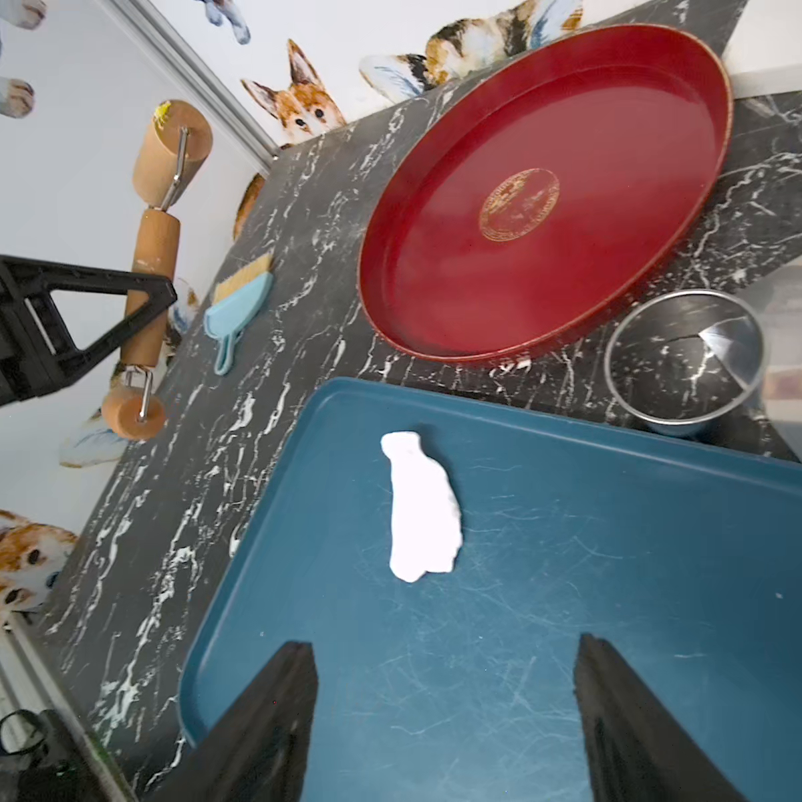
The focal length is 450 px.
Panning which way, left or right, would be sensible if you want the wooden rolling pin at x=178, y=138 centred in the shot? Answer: Left.
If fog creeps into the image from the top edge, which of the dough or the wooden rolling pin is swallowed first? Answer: The wooden rolling pin.
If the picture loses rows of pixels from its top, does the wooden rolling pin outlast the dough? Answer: No.
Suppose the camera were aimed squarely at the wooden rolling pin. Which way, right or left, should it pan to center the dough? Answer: Right.
